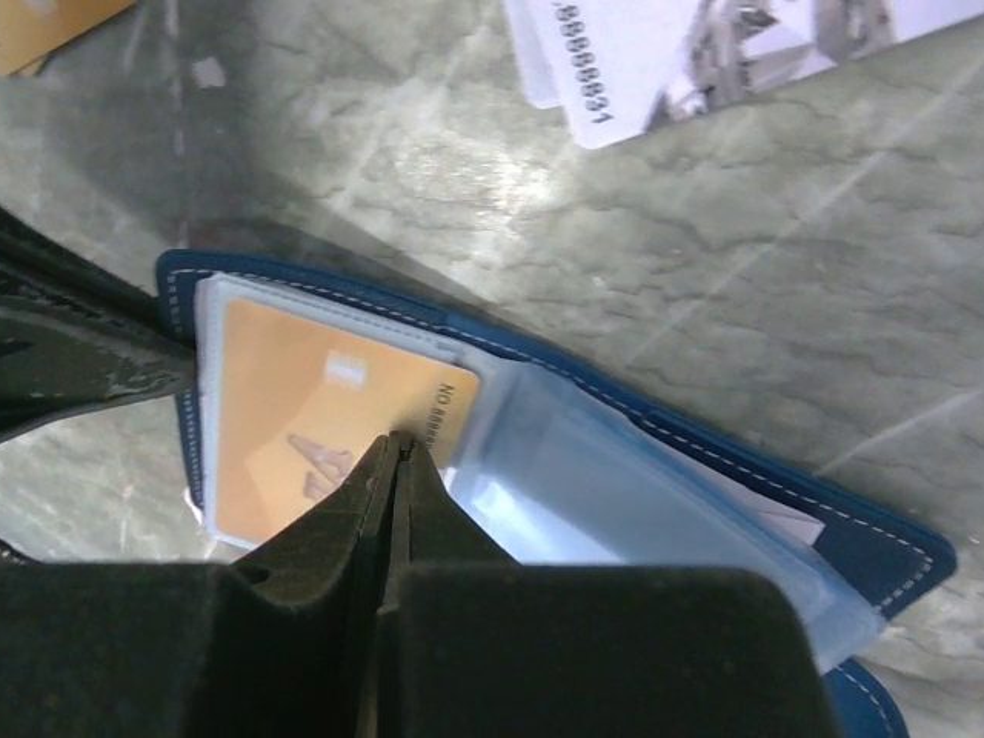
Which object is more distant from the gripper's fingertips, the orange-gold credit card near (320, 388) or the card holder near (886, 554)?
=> The card holder.
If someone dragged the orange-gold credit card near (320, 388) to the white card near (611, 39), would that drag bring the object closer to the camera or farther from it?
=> Closer.
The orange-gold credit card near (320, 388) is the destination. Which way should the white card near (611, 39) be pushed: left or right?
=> Left.
